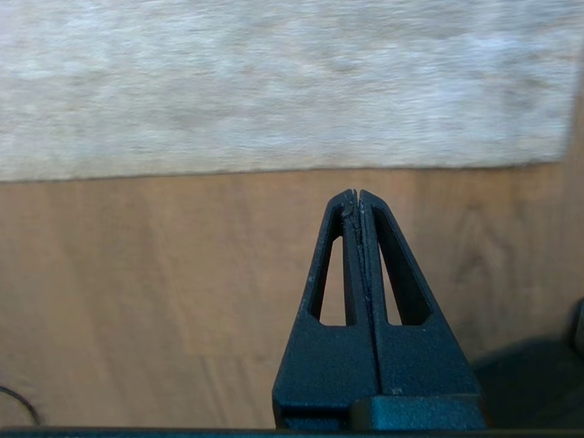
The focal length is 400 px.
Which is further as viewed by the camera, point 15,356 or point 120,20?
point 15,356

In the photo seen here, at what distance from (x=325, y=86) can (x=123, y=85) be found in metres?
0.22

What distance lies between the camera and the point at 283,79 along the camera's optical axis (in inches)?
16.50

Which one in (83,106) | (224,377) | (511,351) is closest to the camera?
(83,106)

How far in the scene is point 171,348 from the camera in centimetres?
60.6

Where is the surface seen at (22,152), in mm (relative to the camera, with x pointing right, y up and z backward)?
(-323, 79, -498)

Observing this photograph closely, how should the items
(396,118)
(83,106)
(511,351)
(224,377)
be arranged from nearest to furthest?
(396,118)
(83,106)
(511,351)
(224,377)

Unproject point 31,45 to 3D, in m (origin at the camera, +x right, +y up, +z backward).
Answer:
(-0.277, 0.185, -0.444)

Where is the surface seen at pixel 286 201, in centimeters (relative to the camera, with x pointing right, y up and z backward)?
(-0.5, 2.0, -48.4)

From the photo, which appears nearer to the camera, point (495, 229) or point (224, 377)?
point (495, 229)

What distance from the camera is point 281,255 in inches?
20.30

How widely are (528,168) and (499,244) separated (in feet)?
0.33

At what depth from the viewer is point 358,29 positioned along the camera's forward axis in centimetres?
39.0

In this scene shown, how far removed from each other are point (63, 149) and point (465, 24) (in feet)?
1.53

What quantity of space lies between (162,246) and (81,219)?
10.9 cm

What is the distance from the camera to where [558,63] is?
1.219 ft

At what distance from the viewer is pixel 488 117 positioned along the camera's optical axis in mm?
398

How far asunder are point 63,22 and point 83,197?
0.20 metres

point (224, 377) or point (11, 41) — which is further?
point (224, 377)

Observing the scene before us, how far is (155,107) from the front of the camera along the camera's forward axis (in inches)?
17.77

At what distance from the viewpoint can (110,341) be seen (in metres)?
0.62

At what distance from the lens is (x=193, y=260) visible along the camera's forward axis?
1.763 ft

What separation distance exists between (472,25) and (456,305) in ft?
1.11
